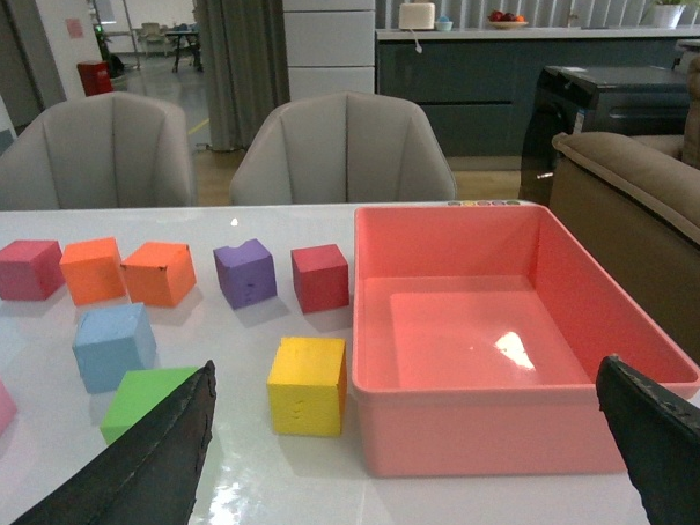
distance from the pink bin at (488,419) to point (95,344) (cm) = 35.7
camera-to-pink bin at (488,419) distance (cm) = 33.5
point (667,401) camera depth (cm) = 8.1
